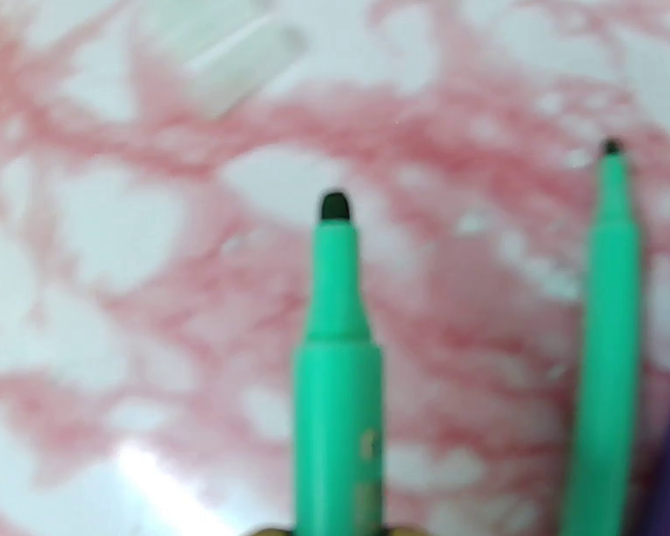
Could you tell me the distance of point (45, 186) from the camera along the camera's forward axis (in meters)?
0.197

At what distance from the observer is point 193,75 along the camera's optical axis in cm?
19.2

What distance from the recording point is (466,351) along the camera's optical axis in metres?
0.147

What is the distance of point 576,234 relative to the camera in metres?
0.147

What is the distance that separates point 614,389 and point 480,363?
36mm

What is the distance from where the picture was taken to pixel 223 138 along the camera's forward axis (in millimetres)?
182

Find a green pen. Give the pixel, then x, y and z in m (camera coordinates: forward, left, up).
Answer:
(333,343), at (0.088, 0.000, -0.011)

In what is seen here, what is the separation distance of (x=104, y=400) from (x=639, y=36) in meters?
0.206

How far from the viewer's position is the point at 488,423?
0.463ft

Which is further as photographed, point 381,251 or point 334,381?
point 381,251

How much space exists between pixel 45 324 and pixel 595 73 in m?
0.197

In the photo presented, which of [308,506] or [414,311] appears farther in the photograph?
[414,311]

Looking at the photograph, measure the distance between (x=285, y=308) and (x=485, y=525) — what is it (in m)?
0.080

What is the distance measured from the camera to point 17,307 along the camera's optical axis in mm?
187

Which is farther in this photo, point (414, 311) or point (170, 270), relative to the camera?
point (170, 270)

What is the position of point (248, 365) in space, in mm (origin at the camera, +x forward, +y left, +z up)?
(160, 24, -27)

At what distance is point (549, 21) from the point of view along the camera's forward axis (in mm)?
165

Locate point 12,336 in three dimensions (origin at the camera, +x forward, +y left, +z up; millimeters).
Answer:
(185, 116, -24)
